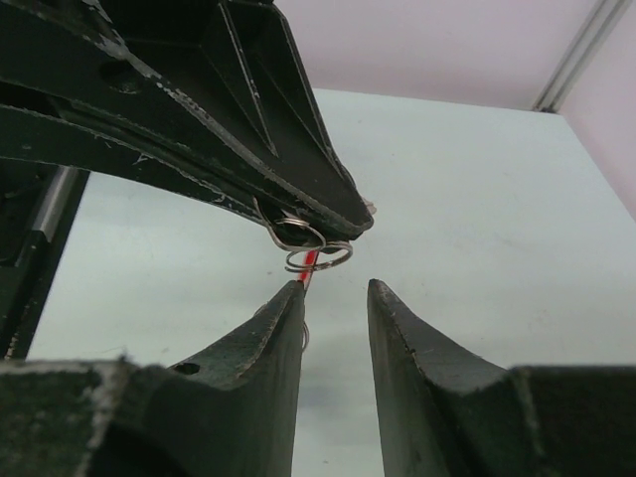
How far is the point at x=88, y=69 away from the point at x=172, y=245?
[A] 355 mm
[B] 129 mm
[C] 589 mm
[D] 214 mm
A

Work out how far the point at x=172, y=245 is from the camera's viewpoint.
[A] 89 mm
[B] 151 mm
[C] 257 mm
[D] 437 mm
D

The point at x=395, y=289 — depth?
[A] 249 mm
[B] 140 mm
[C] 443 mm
C

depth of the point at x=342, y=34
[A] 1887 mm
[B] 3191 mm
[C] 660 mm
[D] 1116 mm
C

